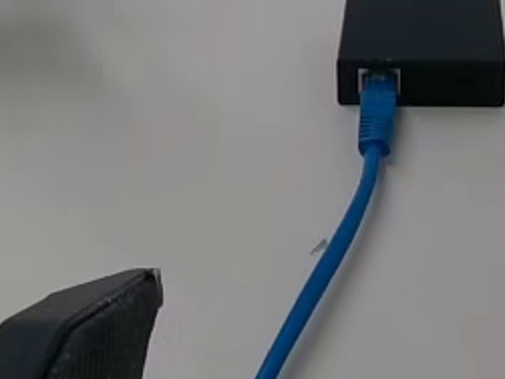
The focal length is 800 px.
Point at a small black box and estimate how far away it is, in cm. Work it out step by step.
Location: (437, 39)
Endpoints: (341, 48), (503, 48)
Span in pixels = 503 − 341 = 162 px
Physical span ≈ 5.2 cm
Distance = focal length × physical span ÷ span in pixels = 800 × 5.2 ÷ 162 = 25.7 cm
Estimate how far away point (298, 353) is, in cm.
19.6
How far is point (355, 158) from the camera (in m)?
0.246
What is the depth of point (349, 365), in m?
0.193
